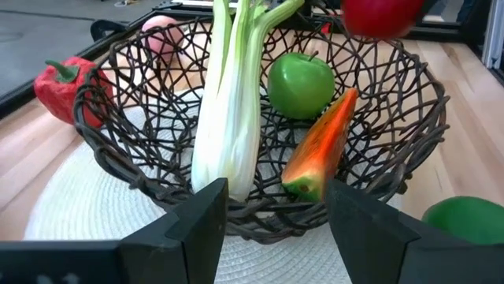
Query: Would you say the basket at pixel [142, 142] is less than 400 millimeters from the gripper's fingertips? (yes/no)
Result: yes
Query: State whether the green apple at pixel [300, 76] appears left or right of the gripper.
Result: right
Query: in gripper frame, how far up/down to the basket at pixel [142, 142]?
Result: 32 millimeters down
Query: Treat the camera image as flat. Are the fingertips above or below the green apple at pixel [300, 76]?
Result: below
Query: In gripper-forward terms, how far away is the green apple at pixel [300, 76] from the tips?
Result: roughly 196 millimeters
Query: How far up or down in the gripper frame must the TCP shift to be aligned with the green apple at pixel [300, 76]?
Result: 30 millimeters up
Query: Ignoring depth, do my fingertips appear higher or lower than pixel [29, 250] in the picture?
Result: higher
